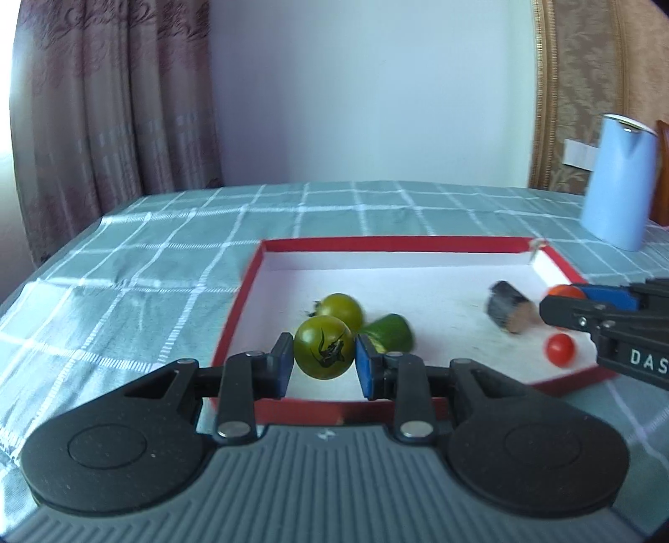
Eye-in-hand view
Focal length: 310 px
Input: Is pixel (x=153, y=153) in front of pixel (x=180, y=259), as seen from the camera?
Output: nope
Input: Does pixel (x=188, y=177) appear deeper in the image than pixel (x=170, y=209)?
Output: yep
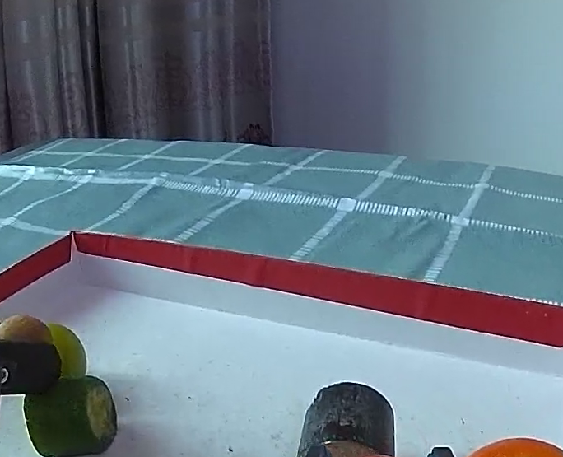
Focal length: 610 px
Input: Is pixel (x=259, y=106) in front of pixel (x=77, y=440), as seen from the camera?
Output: nope
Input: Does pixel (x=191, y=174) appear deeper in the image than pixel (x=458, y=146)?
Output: nope
